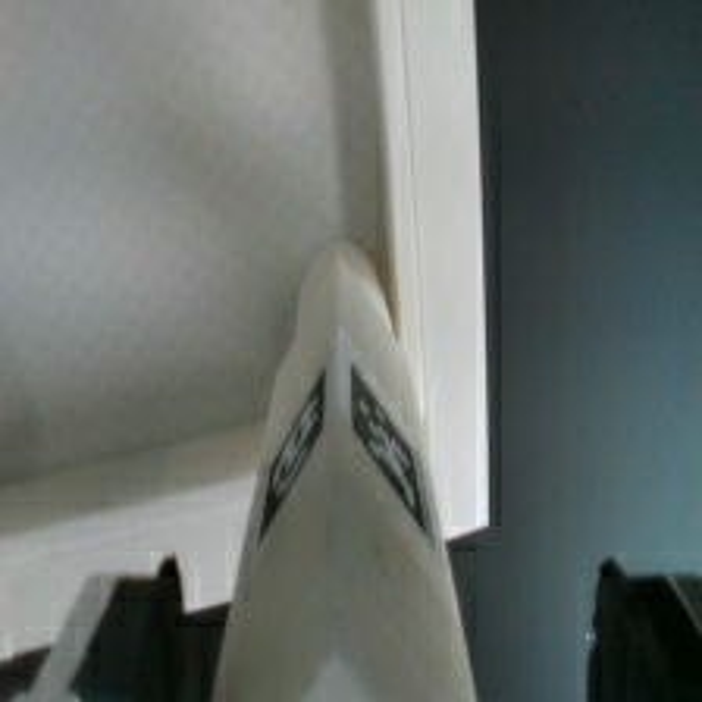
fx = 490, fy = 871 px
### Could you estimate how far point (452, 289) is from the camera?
16.1 centimetres

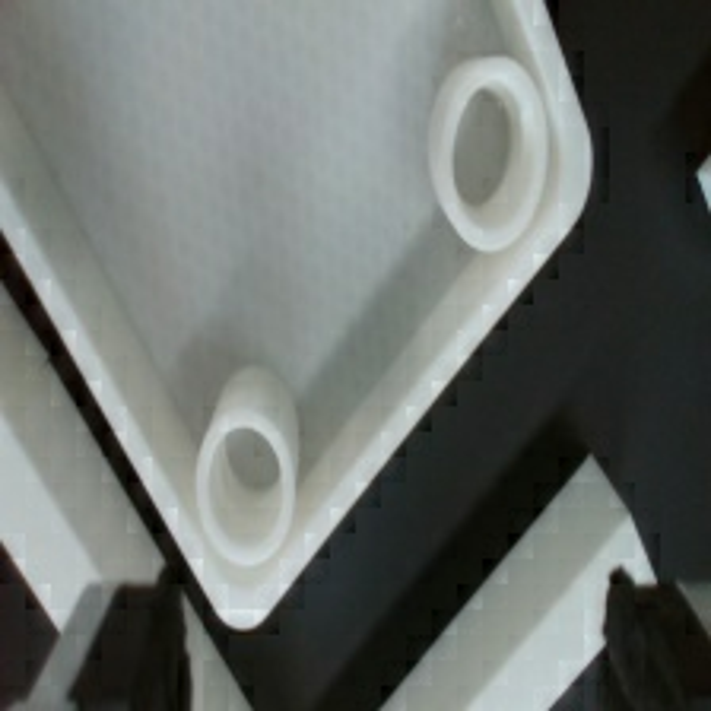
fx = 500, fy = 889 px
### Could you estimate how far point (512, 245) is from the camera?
16.2 centimetres

